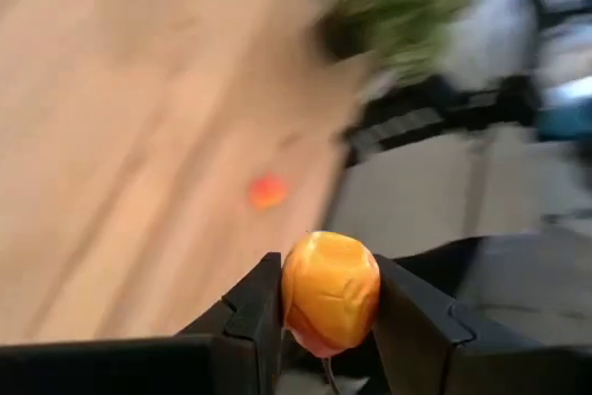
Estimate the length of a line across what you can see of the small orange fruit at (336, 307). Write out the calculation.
Physical size ≈ 2.6 cm
Opposite edges: (282, 272), (369, 329)
Apparent size = √((369 − 282)² + (329 − 272)²) = 104 px
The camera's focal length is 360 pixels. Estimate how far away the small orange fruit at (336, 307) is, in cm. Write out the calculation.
Depth = focal length × physical size ÷ apparent size = 360 × 2.6 ÷ 104 = 9.0 cm
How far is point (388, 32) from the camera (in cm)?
38.0
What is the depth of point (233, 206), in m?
0.40
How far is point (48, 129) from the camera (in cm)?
30.6
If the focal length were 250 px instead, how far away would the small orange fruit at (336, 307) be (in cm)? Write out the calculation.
Depth = focal length × physical size ÷ apparent size = 250 × 2.6 ÷ 104 = 6.2 cm
